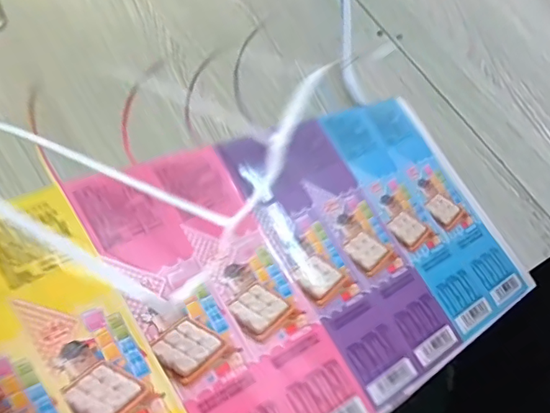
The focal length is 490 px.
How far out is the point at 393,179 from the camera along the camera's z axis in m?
0.336

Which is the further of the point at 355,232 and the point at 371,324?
the point at 355,232

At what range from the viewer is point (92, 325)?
23.4 cm

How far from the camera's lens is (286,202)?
0.293m

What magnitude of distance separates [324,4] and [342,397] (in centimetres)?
36.6

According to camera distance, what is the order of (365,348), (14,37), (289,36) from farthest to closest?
(14,37) > (289,36) > (365,348)

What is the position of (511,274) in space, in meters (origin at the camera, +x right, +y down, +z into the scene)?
(0.170, 0.048, 0.331)

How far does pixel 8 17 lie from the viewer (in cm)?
53.4

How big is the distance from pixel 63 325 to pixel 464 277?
9.30 inches

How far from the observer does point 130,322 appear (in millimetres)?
236

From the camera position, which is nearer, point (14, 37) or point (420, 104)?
point (420, 104)

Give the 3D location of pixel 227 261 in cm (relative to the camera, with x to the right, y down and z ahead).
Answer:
(-2.3, 3.0, 26.3)

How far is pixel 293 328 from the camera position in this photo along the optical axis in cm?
25.7

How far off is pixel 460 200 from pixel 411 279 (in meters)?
0.091

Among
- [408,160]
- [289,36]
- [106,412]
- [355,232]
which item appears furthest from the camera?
[289,36]

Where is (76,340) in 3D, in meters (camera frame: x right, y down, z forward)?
(-0.088, 0.061, 0.233)

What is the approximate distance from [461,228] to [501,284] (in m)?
0.049

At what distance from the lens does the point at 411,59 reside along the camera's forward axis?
44.3cm

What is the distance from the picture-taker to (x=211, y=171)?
0.284 meters

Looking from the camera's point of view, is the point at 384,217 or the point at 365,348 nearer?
the point at 365,348

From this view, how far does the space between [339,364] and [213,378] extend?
6.7 cm

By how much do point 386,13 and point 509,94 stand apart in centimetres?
13.7

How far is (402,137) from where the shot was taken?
0.364 meters
